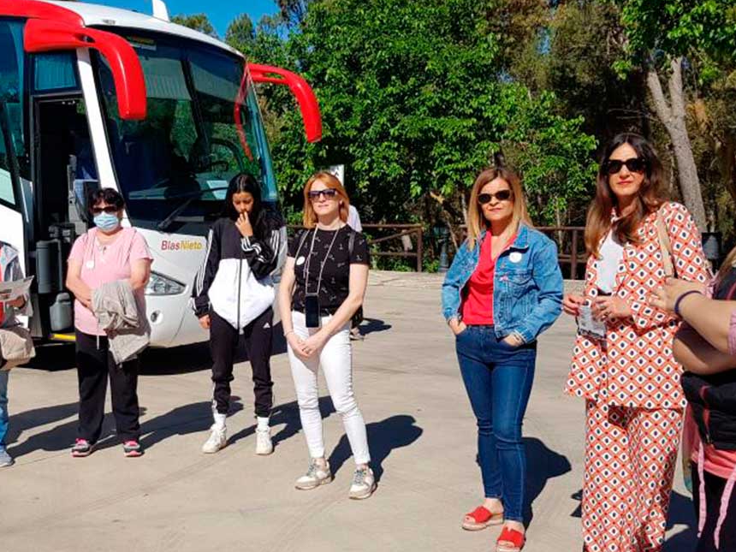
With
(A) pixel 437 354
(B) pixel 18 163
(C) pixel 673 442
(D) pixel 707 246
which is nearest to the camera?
(C) pixel 673 442

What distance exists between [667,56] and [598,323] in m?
13.8

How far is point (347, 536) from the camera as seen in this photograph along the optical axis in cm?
492

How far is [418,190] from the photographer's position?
22692mm

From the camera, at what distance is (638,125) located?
30678 mm

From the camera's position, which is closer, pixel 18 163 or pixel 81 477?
pixel 81 477

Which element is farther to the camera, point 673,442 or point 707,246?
point 707,246

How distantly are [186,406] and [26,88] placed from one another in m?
3.59

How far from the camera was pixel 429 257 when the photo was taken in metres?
24.6

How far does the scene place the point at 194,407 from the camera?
8013 mm

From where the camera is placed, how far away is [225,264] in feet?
21.4

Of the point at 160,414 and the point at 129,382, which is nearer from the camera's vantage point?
the point at 129,382

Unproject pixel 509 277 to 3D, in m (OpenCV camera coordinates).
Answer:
(0.68, 0.01, 4.65)

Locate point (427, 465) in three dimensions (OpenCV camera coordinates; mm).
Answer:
(385, 1236, 6249)

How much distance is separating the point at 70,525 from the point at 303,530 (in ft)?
4.13

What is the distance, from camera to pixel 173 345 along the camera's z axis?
9190 millimetres

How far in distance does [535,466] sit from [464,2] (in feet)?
64.9

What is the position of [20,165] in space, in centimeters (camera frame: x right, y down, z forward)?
(-341, -109, 914)

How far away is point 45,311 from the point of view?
925 centimetres

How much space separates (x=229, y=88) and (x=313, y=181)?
4994 mm

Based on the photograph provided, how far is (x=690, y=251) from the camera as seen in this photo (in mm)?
3940

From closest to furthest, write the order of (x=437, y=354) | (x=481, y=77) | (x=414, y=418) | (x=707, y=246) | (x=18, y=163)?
(x=707, y=246), (x=414, y=418), (x=18, y=163), (x=437, y=354), (x=481, y=77)

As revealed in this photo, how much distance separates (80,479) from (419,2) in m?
20.2
